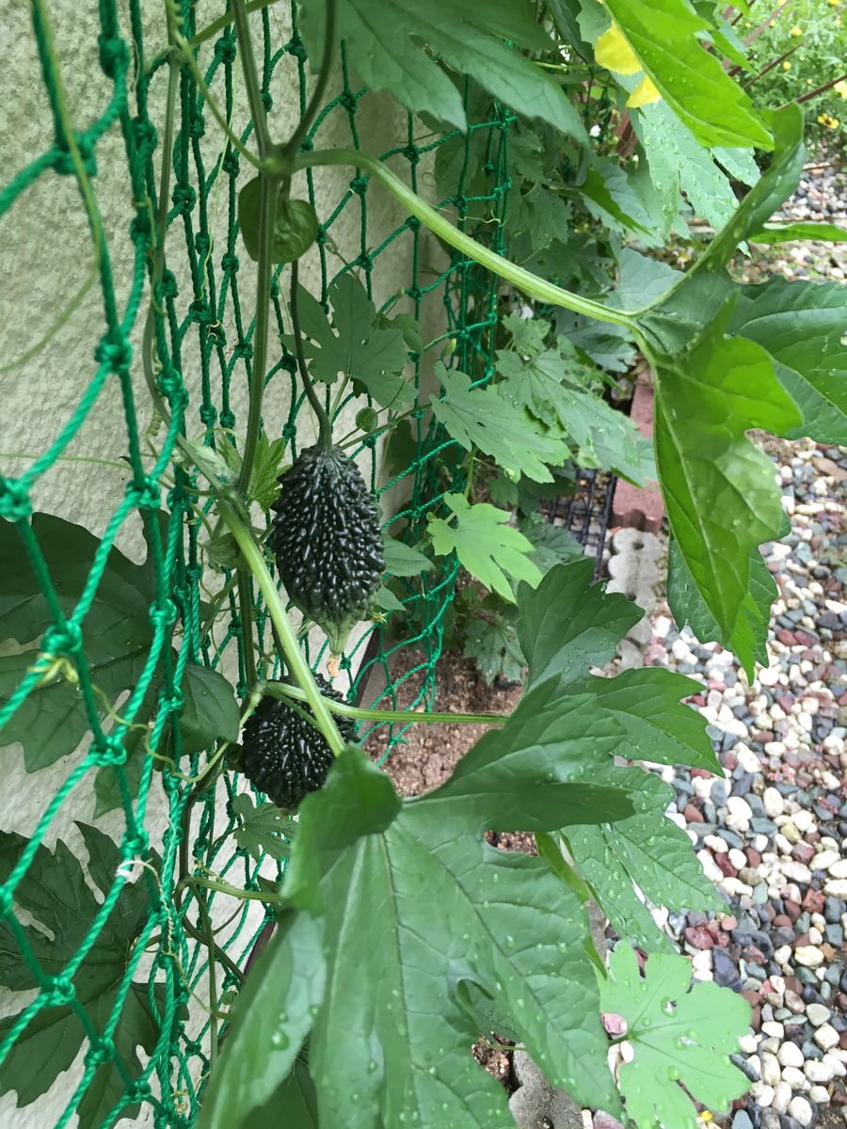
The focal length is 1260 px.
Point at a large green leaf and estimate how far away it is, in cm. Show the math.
Position in the image: (718, 457)
Opposite edges: (718, 315), (725, 637)
Span in the image = √((725 − 718)² + (637 − 315)²) = 322 px
True span ≈ 10.4 cm
Depth = focal length × true span / span in the image = 1260 × 10.4 / 322 = 40.7 cm
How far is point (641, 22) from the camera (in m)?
0.442
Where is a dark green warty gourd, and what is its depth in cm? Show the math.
Position in the image: (327, 541)
Opposite edges: (316, 446), (341, 649)
Span in the image = √((341 − 316)² + (649 − 446)²) = 205 px
True span ≈ 8.0 cm
Depth = focal length × true span / span in the image = 1260 × 8.0 / 205 = 49.2 cm
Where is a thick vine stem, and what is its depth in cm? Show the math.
Position in the image: (461, 237)
Opposite edges: (318, 149), (631, 328)
Span in the image = √((631 − 318)² + (328 − 149)²) = 361 px
True span ≈ 12.7 cm
Depth = focal length × true span / span in the image = 1260 × 12.7 / 361 = 44.3 cm
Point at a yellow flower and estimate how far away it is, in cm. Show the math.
Position in the image: (625, 64)
Opposite edges: (603, 32), (650, 102)
Span in the image = √((650 − 603)² + (102 − 32)²) = 84 px
True span ≈ 3.3 cm
Depth = focal length × true span / span in the image = 1260 × 3.3 / 84 = 49.5 cm
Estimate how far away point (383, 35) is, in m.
0.387
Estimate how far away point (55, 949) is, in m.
0.522
